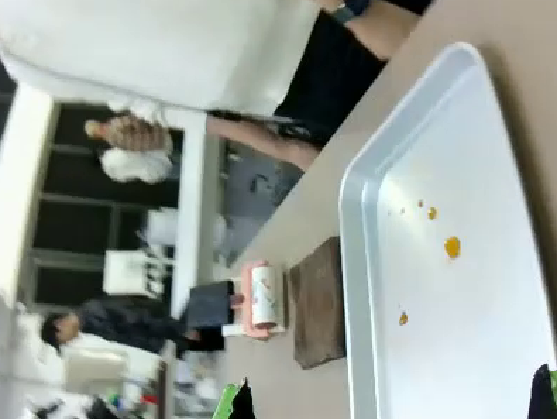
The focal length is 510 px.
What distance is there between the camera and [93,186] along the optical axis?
6.442 metres

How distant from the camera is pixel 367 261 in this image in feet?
1.966

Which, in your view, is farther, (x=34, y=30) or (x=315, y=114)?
(x=315, y=114)

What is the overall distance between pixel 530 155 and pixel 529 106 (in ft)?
0.131

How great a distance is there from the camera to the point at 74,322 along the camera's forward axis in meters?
2.566

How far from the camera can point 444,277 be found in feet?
1.487

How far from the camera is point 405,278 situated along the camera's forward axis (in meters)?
0.517

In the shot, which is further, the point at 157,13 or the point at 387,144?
the point at 157,13

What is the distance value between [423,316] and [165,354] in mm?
2185

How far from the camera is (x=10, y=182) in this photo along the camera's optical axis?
572.8cm

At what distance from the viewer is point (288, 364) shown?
815mm

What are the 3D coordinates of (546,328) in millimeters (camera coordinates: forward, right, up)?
(297, 173, -75)

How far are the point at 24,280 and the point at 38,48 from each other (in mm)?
5849

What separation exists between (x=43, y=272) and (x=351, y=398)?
20.560ft

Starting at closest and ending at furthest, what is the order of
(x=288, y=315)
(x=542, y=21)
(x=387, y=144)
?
(x=542, y=21) → (x=387, y=144) → (x=288, y=315)

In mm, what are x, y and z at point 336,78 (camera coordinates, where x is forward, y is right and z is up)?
(815, 93, 213)

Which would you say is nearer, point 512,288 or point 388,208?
point 512,288

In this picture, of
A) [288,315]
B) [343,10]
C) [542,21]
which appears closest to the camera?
[542,21]

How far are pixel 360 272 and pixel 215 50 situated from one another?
400mm

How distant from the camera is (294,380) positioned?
788 mm

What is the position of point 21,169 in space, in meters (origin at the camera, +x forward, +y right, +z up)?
(5.804, -3.150, 0.516)

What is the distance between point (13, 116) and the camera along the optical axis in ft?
19.395

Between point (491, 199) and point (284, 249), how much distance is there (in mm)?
539
